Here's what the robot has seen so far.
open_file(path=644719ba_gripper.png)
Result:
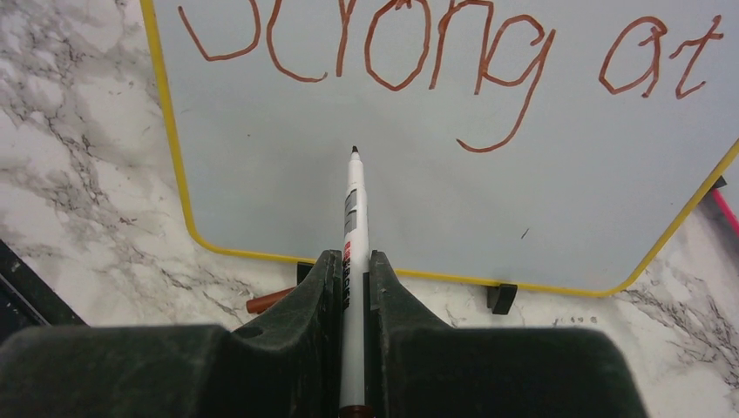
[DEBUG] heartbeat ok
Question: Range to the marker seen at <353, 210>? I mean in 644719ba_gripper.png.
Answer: 16 centimeters

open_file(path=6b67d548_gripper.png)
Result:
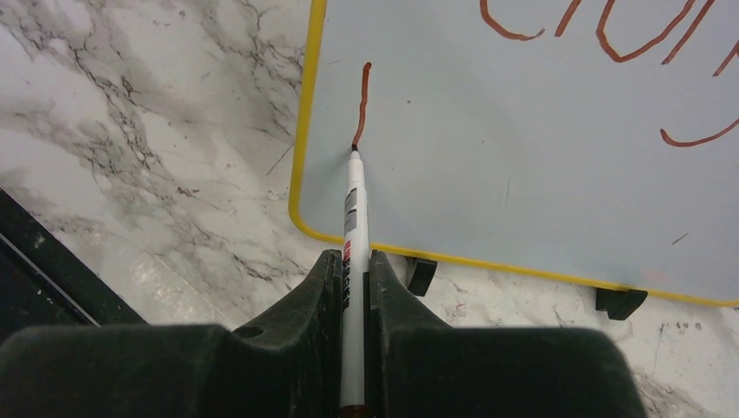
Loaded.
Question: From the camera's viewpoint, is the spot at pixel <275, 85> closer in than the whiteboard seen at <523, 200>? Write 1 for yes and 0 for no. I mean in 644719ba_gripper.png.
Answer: 1

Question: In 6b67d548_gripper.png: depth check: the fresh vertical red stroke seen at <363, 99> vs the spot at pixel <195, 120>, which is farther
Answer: the spot at pixel <195, 120>

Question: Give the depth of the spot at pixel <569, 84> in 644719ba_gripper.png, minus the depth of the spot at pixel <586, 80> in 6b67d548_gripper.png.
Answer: 4 centimeters

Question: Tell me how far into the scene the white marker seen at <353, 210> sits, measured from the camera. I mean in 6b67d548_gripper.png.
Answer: 16 centimeters

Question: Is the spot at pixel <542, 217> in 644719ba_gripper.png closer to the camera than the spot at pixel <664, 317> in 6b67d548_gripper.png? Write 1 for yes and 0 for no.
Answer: 1

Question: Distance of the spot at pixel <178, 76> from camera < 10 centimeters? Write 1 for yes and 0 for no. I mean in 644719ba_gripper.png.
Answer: 0

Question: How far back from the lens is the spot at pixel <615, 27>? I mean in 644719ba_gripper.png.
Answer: 19 centimeters

